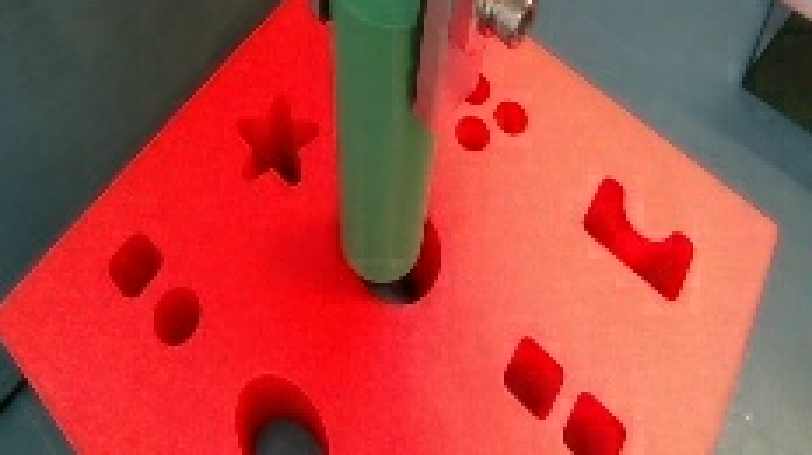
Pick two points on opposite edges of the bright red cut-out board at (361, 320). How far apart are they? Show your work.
Physical span ≈ 25.8 cm
Opposite edges: (60, 244), (721, 412)
Span in the image = √((721 − 60)² + (412 − 244)²) = 682 px
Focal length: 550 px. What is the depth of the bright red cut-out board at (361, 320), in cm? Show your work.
Distance = focal length × physical span / span in the image = 550 × 25.8 / 682 = 20.8 cm
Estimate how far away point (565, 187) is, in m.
0.24
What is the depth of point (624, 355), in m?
0.21
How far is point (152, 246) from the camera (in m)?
0.23
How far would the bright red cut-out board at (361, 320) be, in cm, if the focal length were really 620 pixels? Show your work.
Distance = focal length × physical span / span in the image = 620 × 25.8 / 682 = 23.5 cm
